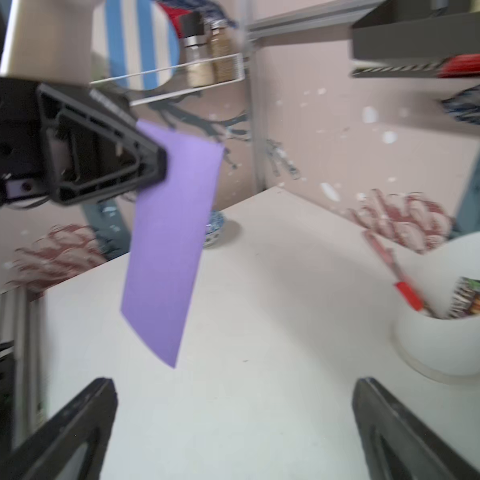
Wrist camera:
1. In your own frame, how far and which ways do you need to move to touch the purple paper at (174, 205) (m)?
0.032 m left, 0.039 m up, 0.069 m forward
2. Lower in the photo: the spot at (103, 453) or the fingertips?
the spot at (103, 453)
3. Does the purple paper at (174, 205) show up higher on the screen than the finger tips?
yes
